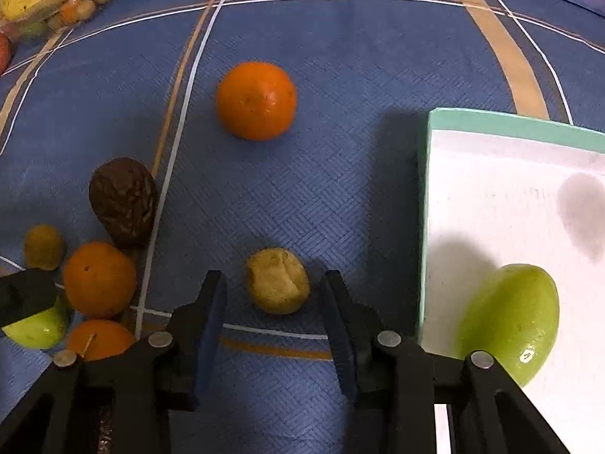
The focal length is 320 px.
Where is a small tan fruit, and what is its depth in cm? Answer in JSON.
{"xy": [277, 280], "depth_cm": 11.0}
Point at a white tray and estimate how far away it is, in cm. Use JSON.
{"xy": [532, 194], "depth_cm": 11.7}
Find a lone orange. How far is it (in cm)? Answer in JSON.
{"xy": [256, 100], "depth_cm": 13.7}
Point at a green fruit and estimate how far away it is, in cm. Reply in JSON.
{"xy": [511, 322], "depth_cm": 7.3}
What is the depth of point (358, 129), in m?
0.150
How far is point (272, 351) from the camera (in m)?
0.118
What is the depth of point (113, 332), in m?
0.111
